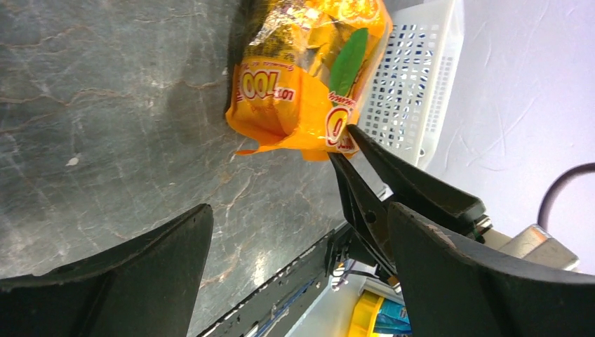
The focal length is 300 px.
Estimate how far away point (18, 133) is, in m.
0.117
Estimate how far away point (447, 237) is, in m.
0.096
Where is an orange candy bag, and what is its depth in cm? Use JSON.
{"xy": [315, 49], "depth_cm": 20.2}
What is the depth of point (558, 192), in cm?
65.7
